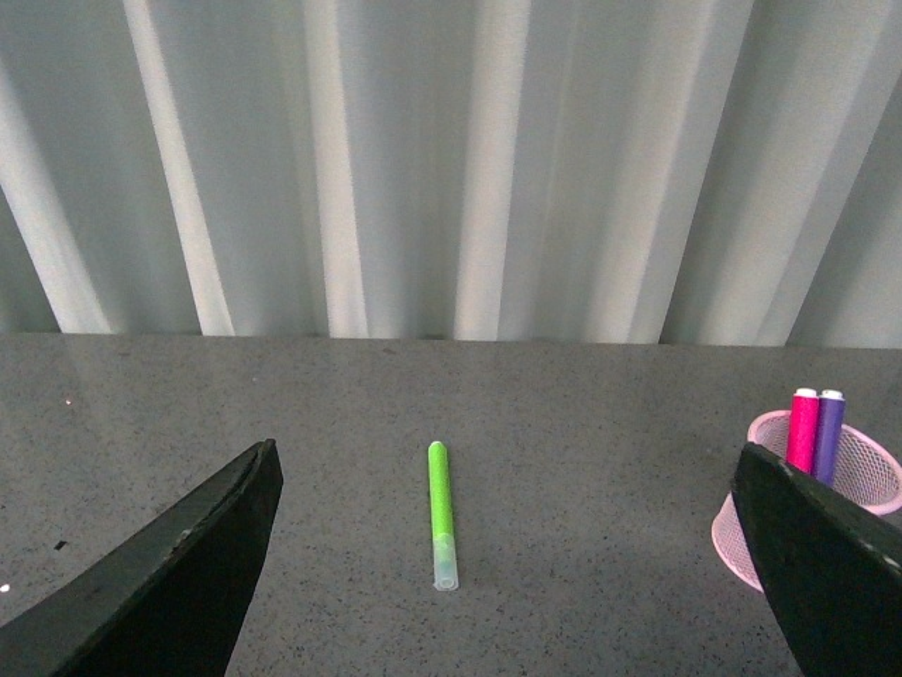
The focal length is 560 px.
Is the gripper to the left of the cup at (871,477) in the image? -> Yes.
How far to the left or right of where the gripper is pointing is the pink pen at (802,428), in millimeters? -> 224 mm to the right.
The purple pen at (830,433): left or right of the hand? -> Right.
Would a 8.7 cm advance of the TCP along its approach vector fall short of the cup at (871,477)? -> Yes.
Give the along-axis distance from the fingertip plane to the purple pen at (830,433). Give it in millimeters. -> Approx. 206 mm.
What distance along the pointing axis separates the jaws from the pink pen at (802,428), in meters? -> Approx. 0.215 m.
